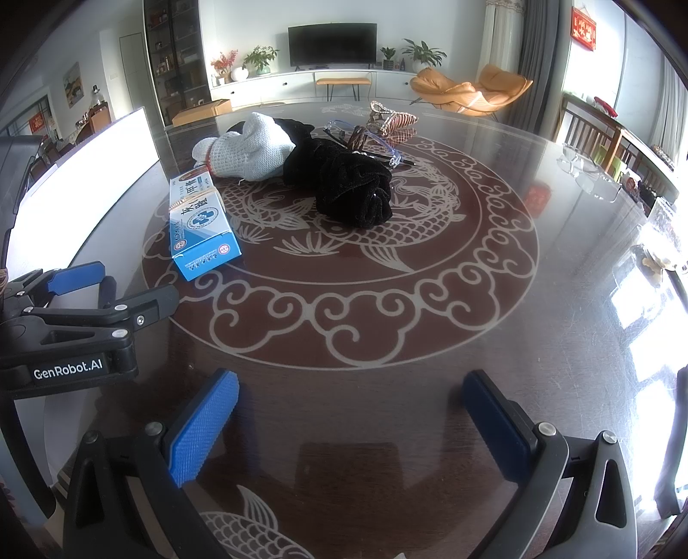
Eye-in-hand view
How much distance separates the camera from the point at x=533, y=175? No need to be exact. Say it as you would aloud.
Two hundred fifty-five millimetres.
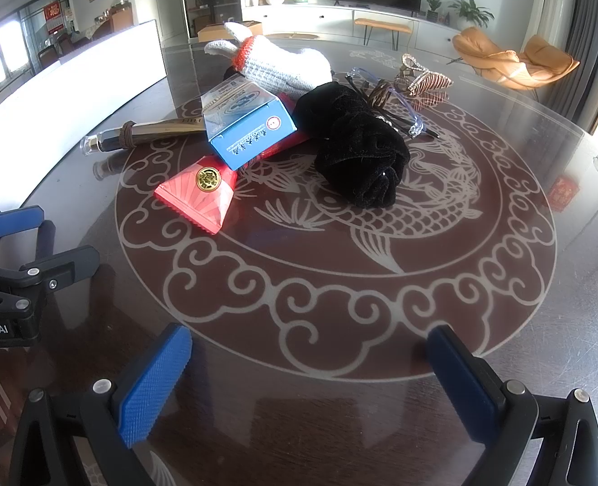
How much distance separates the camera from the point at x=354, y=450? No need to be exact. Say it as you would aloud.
Eighty-four millimetres.
